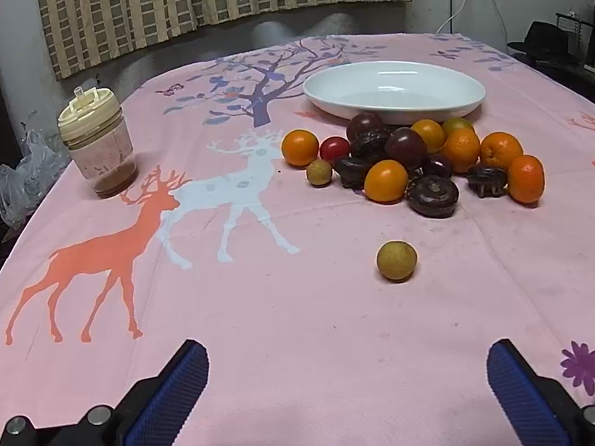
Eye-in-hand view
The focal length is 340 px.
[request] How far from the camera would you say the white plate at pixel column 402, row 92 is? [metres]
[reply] 0.483
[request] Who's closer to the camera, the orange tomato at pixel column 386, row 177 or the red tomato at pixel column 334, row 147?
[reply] orange tomato
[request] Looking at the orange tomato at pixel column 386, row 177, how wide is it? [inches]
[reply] 1.4
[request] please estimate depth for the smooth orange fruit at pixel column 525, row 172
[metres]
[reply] 0.258
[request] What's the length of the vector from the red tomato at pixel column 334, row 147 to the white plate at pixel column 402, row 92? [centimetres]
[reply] 23.2
